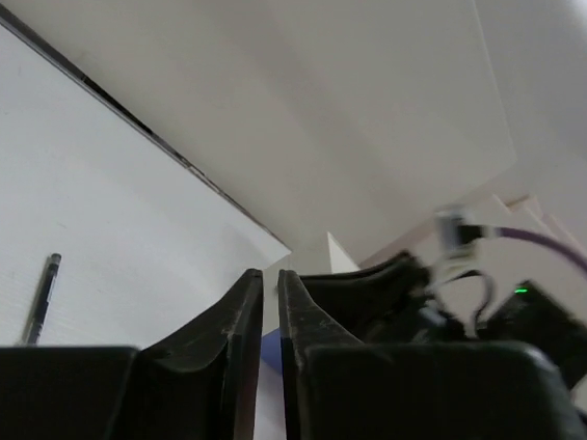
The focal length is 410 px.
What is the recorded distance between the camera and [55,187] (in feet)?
1.475

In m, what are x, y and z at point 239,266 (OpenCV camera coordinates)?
(-0.095, 0.081, 0.712)

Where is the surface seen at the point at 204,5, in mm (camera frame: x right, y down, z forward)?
(-132, -316, 603)

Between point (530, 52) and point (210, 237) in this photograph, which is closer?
point (210, 237)

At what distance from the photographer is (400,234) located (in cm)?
107.6

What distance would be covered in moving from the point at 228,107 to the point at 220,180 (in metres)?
0.164

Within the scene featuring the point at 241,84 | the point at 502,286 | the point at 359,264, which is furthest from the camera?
the point at 359,264

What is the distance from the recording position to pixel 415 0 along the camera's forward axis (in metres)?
0.663

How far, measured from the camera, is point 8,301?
33.3cm

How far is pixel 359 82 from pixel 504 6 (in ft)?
0.885

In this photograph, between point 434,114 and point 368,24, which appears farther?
point 434,114

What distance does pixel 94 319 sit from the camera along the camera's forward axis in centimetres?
39.4

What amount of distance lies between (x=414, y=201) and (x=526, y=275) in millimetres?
294

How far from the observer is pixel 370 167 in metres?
0.895

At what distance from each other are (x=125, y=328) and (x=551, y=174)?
3.441ft

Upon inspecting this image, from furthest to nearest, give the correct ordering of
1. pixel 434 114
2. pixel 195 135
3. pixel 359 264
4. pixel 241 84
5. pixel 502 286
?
1. pixel 359 264
2. pixel 502 286
3. pixel 434 114
4. pixel 195 135
5. pixel 241 84

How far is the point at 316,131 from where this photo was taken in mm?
800

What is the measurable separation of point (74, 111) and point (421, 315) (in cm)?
52.2

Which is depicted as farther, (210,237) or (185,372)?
(210,237)

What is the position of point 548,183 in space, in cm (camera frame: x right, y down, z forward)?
(65.2, -9.4, 104.7)

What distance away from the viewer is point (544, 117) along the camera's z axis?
89.7 centimetres

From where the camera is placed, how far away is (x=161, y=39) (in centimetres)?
62.5

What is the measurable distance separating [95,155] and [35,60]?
0.509 feet
